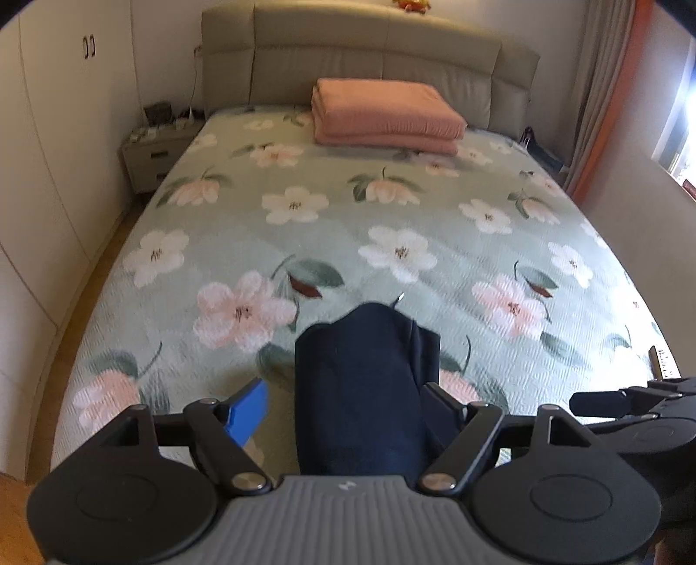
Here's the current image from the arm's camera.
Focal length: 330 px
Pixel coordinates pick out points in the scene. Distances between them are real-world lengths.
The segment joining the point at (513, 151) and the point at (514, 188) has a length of 0.505 m.
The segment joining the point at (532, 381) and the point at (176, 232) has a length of 0.969 m.
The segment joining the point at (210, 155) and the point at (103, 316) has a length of 0.819 m.
